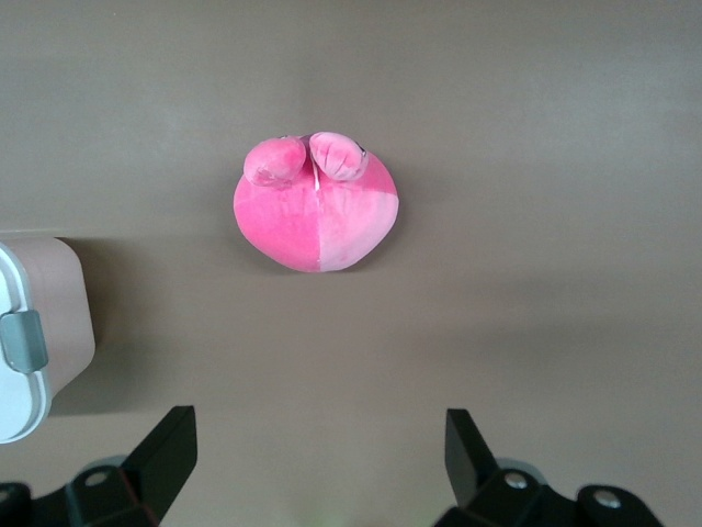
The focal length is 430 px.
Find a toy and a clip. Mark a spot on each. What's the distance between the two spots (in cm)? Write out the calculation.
Toy: at (318, 214), depth ≈ 42.0 cm
Clip: at (22, 340), depth ≈ 42.8 cm
Gap in the image plane ≈ 32.9 cm
Depth gap = 42.8 - 42.0 = 0.8 cm
Total distance = √(gap in the image plane² + depth gap²) = √(32.9² + 0.8²) = 32.9 cm
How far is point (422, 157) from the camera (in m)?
0.55
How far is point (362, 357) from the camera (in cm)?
60.3
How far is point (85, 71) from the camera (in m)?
0.53
